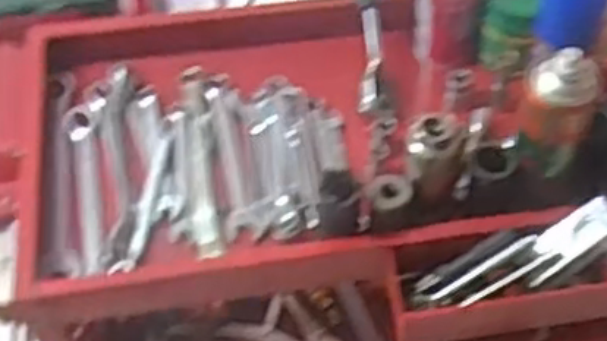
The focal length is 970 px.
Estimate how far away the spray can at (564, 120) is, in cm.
87.2
